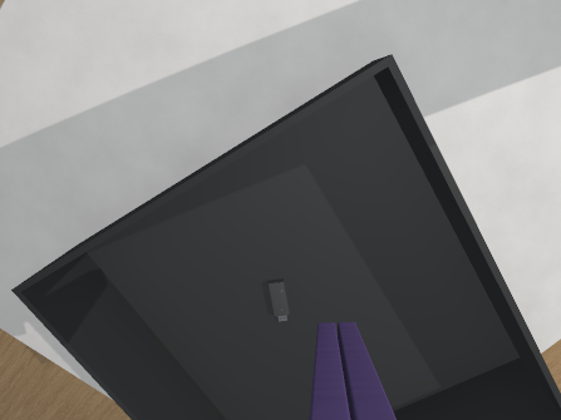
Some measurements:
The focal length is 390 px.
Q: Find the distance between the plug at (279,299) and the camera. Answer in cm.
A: approximately 34.7 cm
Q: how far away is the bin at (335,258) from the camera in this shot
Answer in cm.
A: approximately 33.8 cm
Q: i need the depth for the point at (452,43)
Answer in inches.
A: approximately 11.0 in
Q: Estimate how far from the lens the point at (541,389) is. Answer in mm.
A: approximately 316 mm
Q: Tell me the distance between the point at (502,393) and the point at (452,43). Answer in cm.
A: approximately 29.7 cm
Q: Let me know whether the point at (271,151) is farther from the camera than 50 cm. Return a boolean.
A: false
